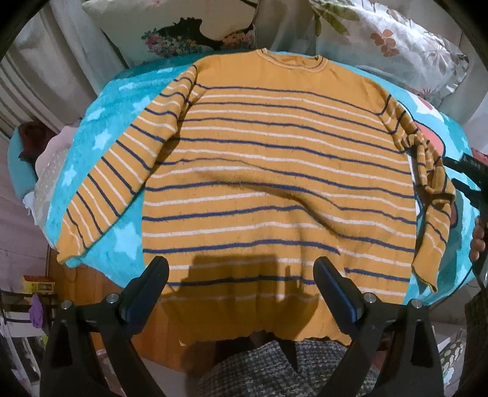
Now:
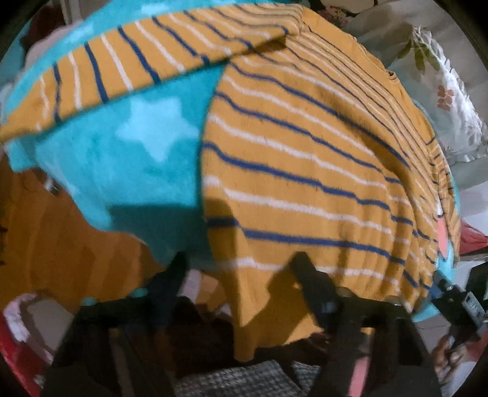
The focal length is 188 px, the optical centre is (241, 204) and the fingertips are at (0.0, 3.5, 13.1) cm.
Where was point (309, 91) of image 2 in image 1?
[193, 180]
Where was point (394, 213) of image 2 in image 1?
[296, 239]
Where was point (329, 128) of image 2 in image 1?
[213, 200]
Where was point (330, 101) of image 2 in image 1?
[209, 176]
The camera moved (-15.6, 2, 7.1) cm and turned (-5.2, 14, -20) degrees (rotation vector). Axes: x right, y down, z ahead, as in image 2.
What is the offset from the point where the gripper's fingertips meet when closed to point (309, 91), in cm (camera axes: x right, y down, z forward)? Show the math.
Match in image 1: (193, 180)
Lens distortion: too large to triangulate
Depth by eye ≈ 14.2 cm
Right of the camera ≈ 6.2 cm
Down from the camera ≈ -10.3 cm
Offset = (right, down, depth) − fingertips = (6.2, -10.3, 14.2) − (0.0, 3.5, 13.1) = (6.2, -13.8, 1.1) cm
If I closed now, would that point be between the fingertips? no
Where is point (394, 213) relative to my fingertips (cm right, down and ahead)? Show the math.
Match in image 1: (296, 239)
Lens distortion: too large to triangulate
Depth by eye ≈ 14.3 cm
Right of the camera ≈ 15.4 cm
Down from the camera ≈ 0.9 cm
Offset = (right, down, depth) − fingertips = (15.4, 0.9, 14.3) − (0.0, 3.5, 13.1) = (15.4, -2.6, 1.2) cm
If I closed now, would that point be between the fingertips? no
